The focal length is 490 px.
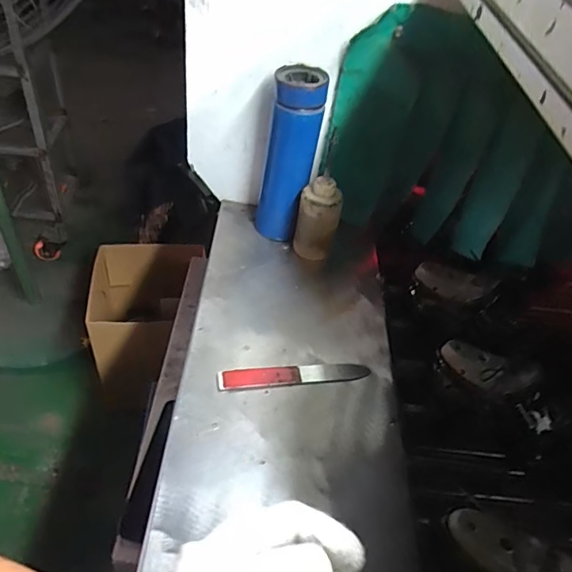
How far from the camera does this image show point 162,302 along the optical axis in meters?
1.312

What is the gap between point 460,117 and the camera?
63.0 cm

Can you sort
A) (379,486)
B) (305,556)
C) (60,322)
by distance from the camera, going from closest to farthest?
(305,556), (379,486), (60,322)

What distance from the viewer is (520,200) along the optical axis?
2.181ft

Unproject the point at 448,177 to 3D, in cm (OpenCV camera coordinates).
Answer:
(22.2, -14.8, 67.8)

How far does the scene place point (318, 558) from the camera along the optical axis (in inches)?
11.22

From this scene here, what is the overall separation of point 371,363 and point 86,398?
3.014 ft

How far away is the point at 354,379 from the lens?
543 mm

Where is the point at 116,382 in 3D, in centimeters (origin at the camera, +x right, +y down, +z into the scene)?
(-42.4, 24.1, 123.8)

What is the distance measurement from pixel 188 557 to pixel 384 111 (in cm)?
54.1

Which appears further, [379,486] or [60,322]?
[60,322]

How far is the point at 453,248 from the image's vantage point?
0.697 m

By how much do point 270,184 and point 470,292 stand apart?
0.295 meters

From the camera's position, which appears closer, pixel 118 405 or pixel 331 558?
pixel 331 558

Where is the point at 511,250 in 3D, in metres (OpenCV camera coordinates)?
(0.315, -0.049, 0.690)

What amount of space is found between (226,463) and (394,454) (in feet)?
0.540

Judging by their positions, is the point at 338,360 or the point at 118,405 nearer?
the point at 338,360

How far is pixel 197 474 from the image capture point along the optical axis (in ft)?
1.474

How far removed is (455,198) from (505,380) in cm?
27.8

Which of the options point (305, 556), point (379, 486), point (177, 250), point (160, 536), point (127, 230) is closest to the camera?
point (305, 556)

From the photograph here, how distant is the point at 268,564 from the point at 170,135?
133.7 centimetres

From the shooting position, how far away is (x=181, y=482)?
443 mm

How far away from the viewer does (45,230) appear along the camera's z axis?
154.7 centimetres
